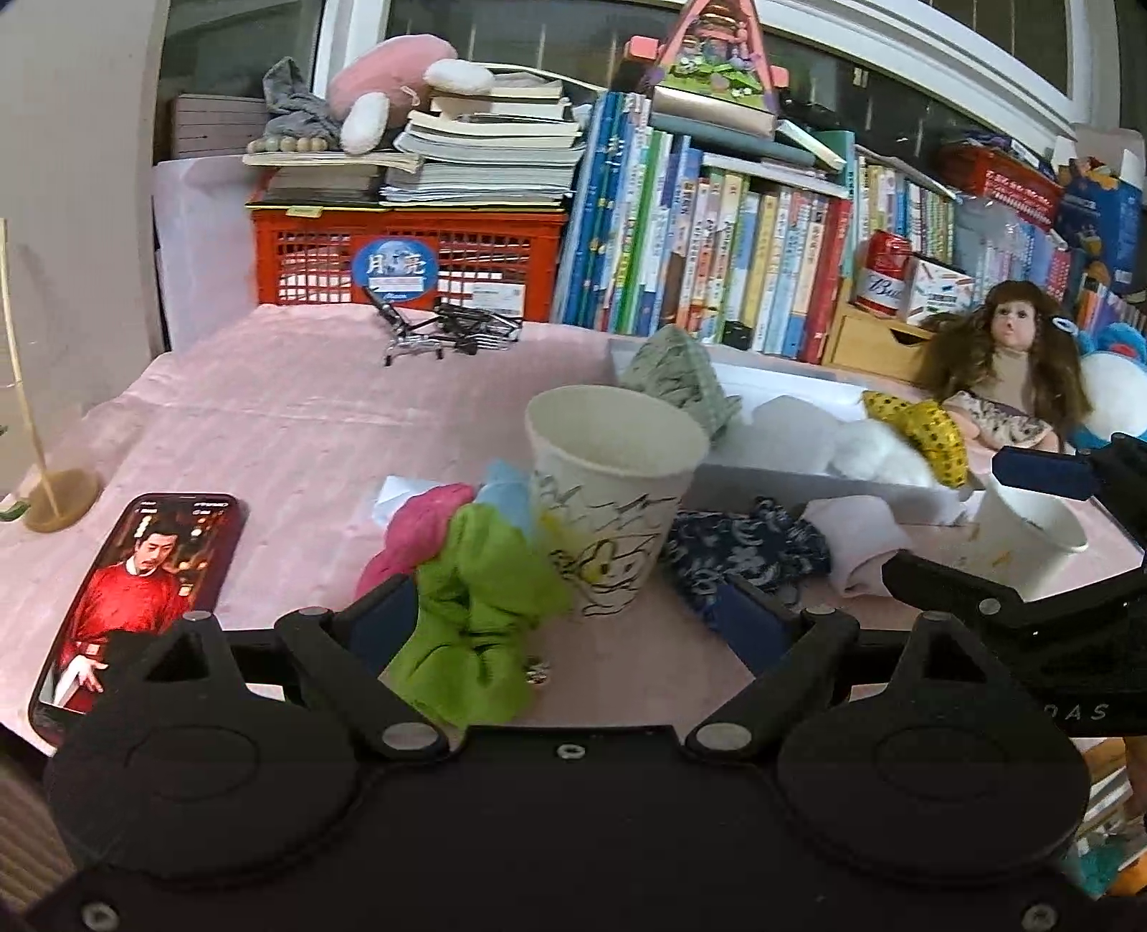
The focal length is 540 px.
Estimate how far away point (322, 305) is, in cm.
59.5
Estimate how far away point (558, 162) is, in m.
0.52
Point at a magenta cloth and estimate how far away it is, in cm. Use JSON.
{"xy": [424, 528], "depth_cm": 18.1}
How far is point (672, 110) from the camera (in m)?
0.54
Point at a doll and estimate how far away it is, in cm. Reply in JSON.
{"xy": [1004, 373], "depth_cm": 50.1}
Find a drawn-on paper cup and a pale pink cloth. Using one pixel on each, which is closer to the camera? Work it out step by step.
Drawn-on paper cup: pixel (610, 495), depth ≈ 19.6 cm
Pale pink cloth: pixel (857, 542), depth ≈ 25.5 cm
Depths: 19.6 < 25.5
Closer to the camera: drawn-on paper cup
